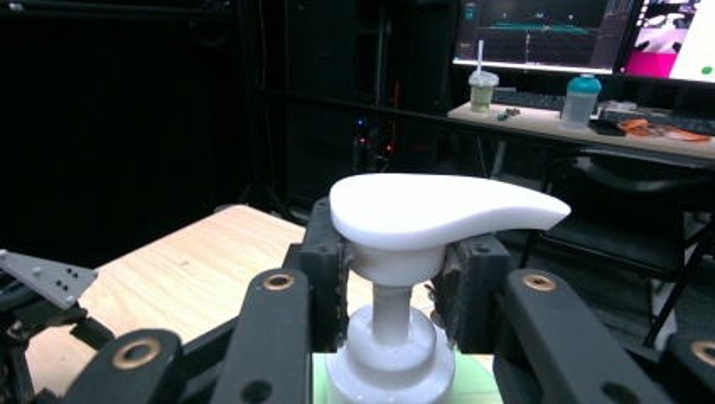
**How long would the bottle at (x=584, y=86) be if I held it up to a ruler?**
about 0.165 meters

